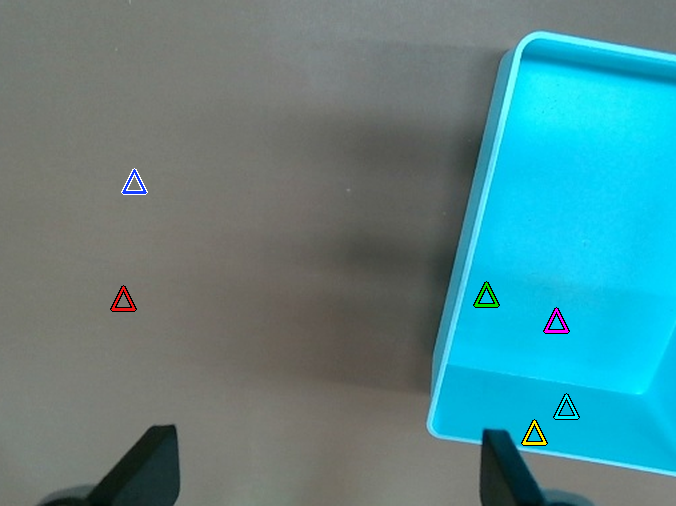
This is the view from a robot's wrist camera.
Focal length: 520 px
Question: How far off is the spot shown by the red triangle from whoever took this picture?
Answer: 53.6 cm

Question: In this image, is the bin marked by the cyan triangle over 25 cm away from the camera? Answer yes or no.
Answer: yes

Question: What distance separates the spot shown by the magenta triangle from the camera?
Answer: 48.3 cm

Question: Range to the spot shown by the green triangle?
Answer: 48.2 cm

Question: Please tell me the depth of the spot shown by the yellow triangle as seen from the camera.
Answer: 44.0 cm

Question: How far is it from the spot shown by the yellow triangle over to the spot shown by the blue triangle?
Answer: 42.6 cm

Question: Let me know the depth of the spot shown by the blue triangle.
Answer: 48.8 cm

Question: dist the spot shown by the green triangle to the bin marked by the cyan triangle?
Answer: 13.0 cm

